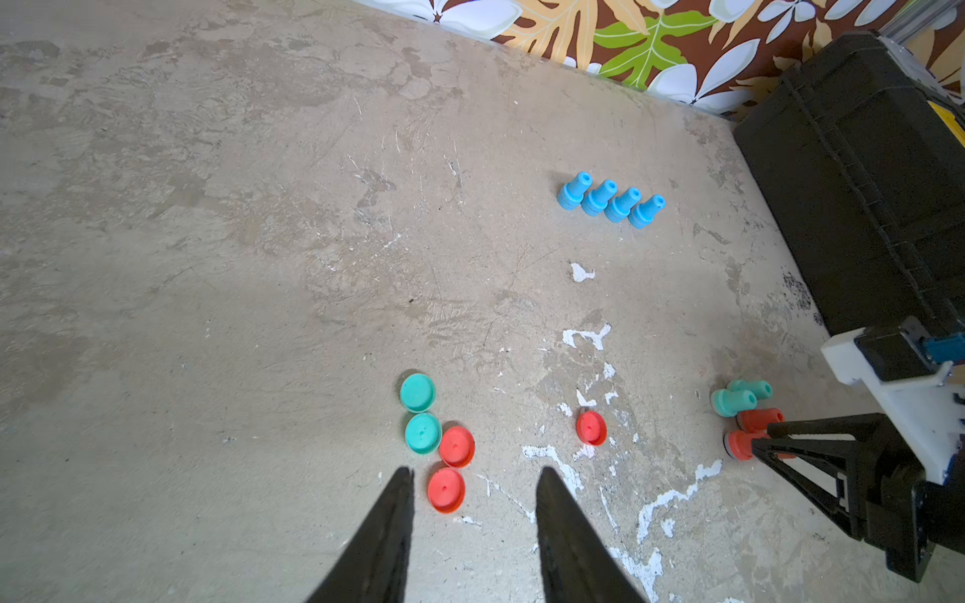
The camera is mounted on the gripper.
1. How big is the gap between the gripper tips and the red cap at pixel (x=447, y=486)?
a: 39 millimetres
b: 79 millimetres
c: 162 millimetres
d: 19 millimetres
c
